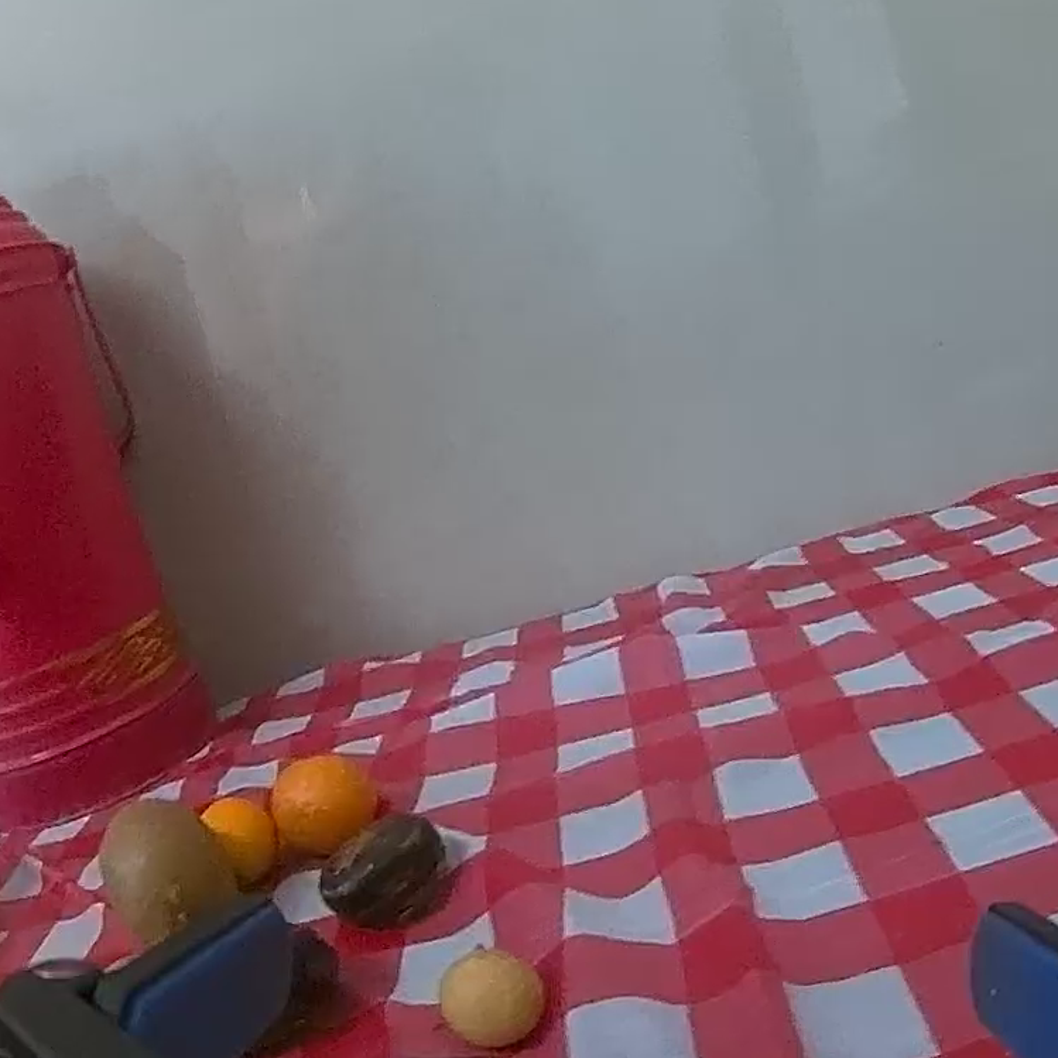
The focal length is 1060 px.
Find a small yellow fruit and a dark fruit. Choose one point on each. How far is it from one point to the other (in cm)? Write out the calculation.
Small yellow fruit: pixel (492, 996), depth: about 24.1 cm
Dark fruit: pixel (382, 866), depth: about 30.9 cm
Gap across the image: about 4.6 cm
Depth gap = 30.9 - 24.1 = 6.8 cm
Straight-line distance = sqrt(gap across the image^2 + depth gap^2) = sqrt(4.6^2 + 6.8^2) = 8.2 cm
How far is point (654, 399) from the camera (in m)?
0.592
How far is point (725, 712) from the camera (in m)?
0.408
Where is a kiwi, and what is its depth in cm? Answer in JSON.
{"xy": [167, 862], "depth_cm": 30.6}
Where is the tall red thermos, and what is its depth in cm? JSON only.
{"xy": [10, 492], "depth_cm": 44.0}
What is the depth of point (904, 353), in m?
0.591
